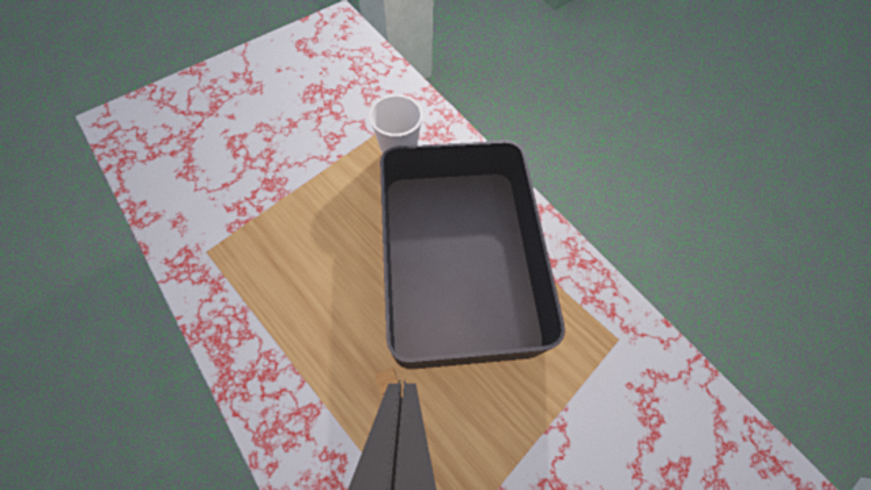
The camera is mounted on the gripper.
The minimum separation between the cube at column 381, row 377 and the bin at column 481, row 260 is 0.8 cm.
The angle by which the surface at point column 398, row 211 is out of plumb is 90°.
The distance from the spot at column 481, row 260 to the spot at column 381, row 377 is 22.0 cm.
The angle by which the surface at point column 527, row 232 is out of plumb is 1°.
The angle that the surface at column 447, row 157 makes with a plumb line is 0°.
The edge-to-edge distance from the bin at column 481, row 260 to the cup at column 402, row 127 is 0.8 cm.
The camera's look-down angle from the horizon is 66°.
